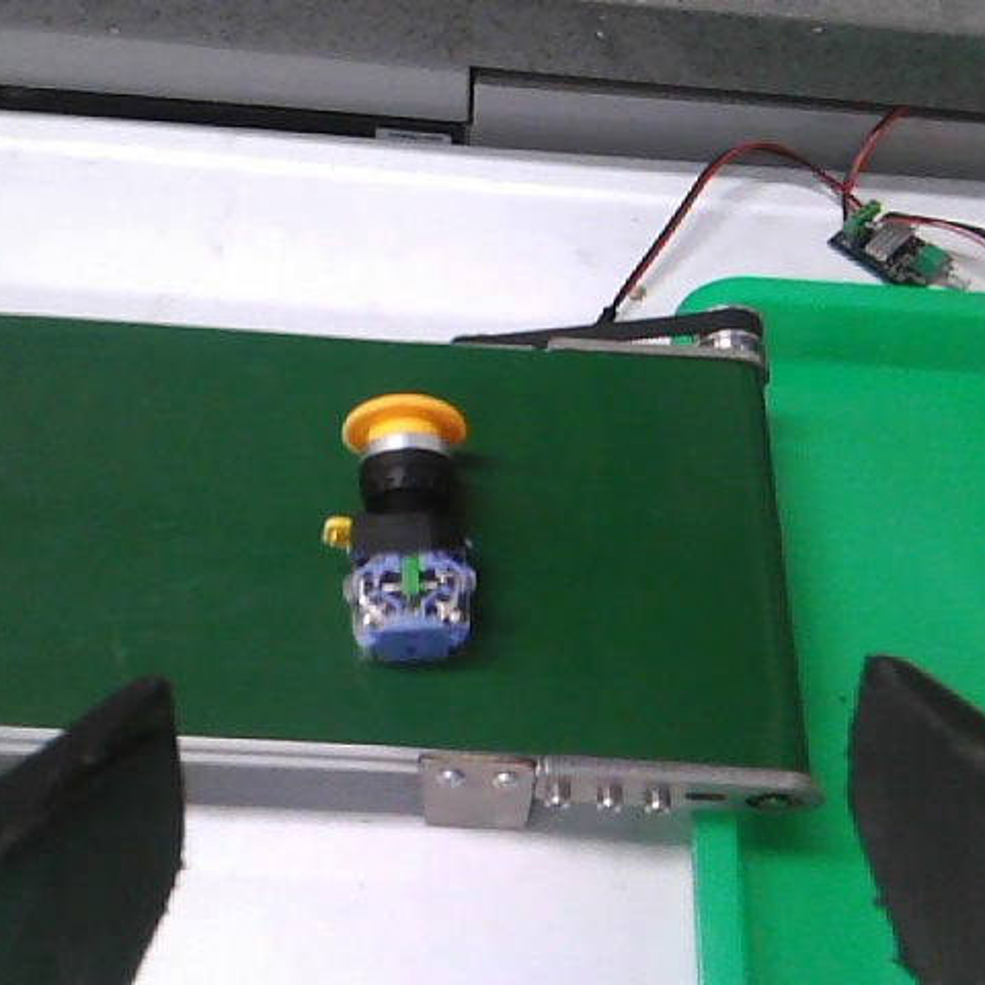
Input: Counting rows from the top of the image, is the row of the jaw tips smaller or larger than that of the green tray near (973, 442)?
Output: larger
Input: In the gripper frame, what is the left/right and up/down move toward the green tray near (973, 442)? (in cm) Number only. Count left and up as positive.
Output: [-18.9, -6.8]
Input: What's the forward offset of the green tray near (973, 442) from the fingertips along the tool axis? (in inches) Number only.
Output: 12.1
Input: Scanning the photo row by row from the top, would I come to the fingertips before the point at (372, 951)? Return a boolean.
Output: true
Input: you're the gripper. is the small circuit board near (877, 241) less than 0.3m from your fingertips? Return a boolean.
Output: false
